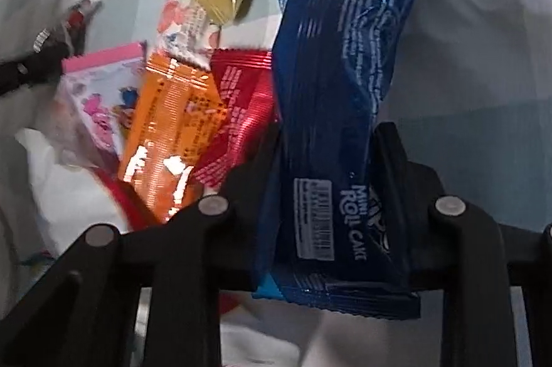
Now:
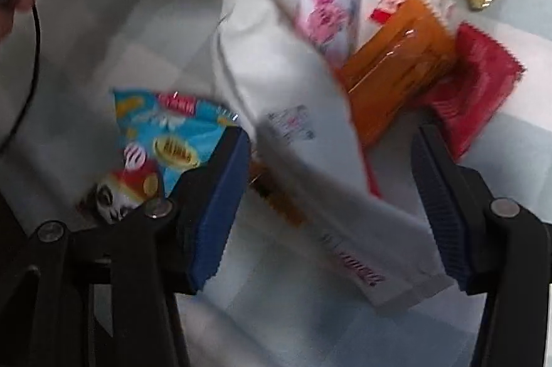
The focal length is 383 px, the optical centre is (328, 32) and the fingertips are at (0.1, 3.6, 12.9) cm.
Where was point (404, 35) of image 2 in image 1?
[155, 109]
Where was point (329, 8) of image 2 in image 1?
[98, 116]
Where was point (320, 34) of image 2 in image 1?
[107, 139]
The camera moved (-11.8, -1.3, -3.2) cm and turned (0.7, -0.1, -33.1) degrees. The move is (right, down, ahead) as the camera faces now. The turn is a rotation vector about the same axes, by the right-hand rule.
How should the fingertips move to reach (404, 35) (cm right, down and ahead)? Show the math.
In image 1: (155, 109)
Lens distortion: significant, but it mostly cancels in the depth
Corrected for the turn = (155, 109) rotated by (-0.7, 0.1, 33.1) degrees = (140, 7)
Disparity in x = 140 − 404 = -264 px
Pixels from centre = 140 − 328 = -188 px
Depth = (focal length × move right − pixels from centre × move ahead) / disparity = (383 × (-11.8) − (-188) × (-3.2)) / (-264) = (-4519.4 − 601.6) / (-264) = -5121 / (-264) = 19.4 cm
Right of the camera = (x − centre x) × depth / focal length = (404 − 328) × 19.4 / 383 = 3.8 cm
Down from the camera = (y − centre y) × depth / focal length = (35 − 32) × 19.4 / 383 = 0.2 cm
From the fingertips = (right, down, depth) − fingertips = (3.8, 0.2, 19.4) − (0.1, 3.6, 12.9) = (3.7, -3.4, 6.5) cm
Between the fingers? no
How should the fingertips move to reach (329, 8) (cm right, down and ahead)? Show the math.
In image 1: (98, 116)
Lens distortion: too large to triangulate
Depth by eye ≈ 19.6 cm
Right of the camera = (x − centre x) × depth / focal length = (329 − 328) × 19.6 / 383 = 0.1 cm
Down from the camera = (y − centre y) × depth / focal length = (8 − 32) × 19.6 / 383 = -1.2 cm
From the fingertips = (right, down, depth) − fingertips = (0.1, -1.2, 19.6) − (0.1, 3.6, 12.9) = (0.0, -4.8, 6.7) cm
Between the fingers? no
